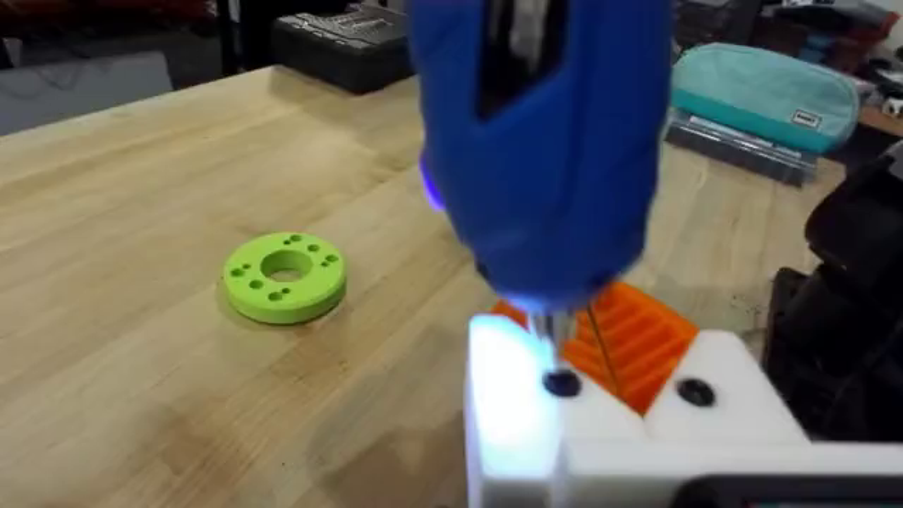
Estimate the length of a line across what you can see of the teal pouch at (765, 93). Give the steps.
Physical size ≈ 10.9 cm
Edges: (753, 134), (778, 54)
Size in pixels = √((778 − 753)² + (134 − 54)²) = 84 px
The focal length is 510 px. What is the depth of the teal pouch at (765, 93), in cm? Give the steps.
Depth = focal length × physical size ÷ size in pixels = 510 × 10.9 ÷ 84 = 66.2 cm
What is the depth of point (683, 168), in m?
0.68
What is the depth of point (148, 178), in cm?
48.6
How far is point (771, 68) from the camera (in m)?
0.69
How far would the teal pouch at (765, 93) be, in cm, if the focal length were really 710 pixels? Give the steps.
Depth = focal length × physical size ÷ size in pixels = 710 × 10.9 ÷ 84 = 92.1 cm
